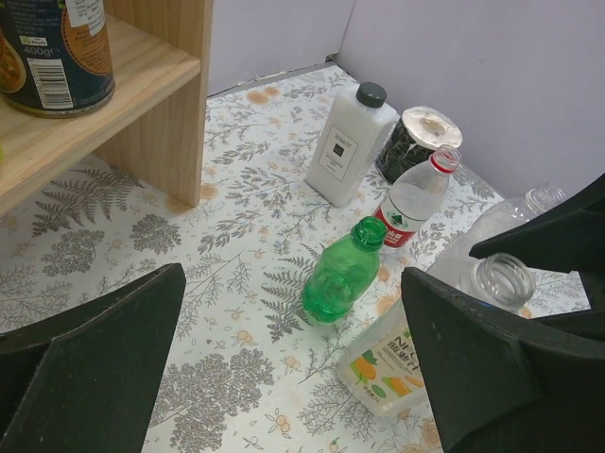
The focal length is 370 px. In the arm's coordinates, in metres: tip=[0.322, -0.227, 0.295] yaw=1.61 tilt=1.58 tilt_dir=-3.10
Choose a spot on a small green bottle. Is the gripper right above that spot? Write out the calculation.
Small green bottle: at (347, 266)
Where the gripper would land: (222, 428)
Gap right in the picture ≈ 0.092 m
Gap up in the picture ≈ 0.121 m
Picture right, in the arm's axes = (cos(yaw), sin(yaw)) = (cos(1.61), sin(1.61)) = (-0.039, 0.999)
Picture up, in the arm's axes = (-sin(yaw), cos(yaw)) = (-0.999, -0.039)
Move = gap right · picture right + gap up · picture up = 0.092 · (-0.039, 0.999) + 0.121 · (-0.999, -0.039) = (-0.124, 0.087) m
Target = tip + move = (0.322, -0.227) + (-0.124, 0.087) = (0.198, -0.140) m
Length of the move = √((-0.124)² + 0.087²) = 0.151 m
Lined up (within 0.02 m)? 0.151 ≥ 0.02, so no
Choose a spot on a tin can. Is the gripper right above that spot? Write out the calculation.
Tin can: at (55, 57)
Where the gripper would land: (222, 428)
Gap right in the picture ≈ -0.144 m
Gap up in the picture ≈ 0.136 m
Picture right, in the arm's axes = (cos(yaw), sin(yaw)) = (cos(1.61), sin(1.61)) = (-0.039, 0.999)
Picture up, in the arm's axes = (-sin(yaw), cos(yaw)) = (-0.999, -0.039)
Move = gap right · picture right + gap up · picture up = -0.144 · (-0.039, 0.999) + 0.136 · (-0.999, -0.039) = (-0.130, -0.149) m
Target = tip + move = (0.322, -0.227) + (-0.130, -0.149) = (0.192, -0.376) m
Length of the move = √((-0.130)² + (-0.149)²) = 0.198 m
Lined up (within 0.02 m)? 0.198 ≥ 0.02, so no
